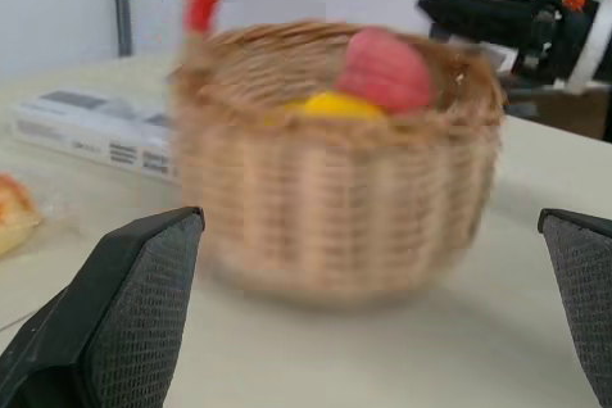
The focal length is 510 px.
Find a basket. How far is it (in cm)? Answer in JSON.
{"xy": [339, 186], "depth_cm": 24.2}
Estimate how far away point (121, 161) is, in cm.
42.5
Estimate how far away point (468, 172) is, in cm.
26.0
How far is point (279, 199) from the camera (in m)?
0.26
